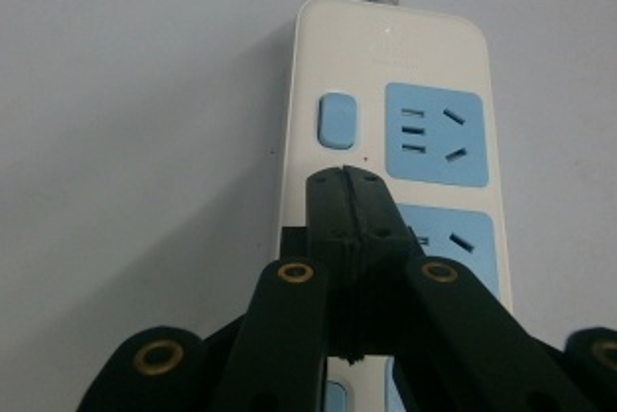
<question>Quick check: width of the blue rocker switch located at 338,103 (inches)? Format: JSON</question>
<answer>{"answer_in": 0.5}</answer>
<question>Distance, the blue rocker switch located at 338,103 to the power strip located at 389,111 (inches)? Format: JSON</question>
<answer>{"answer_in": 0.7}</answer>
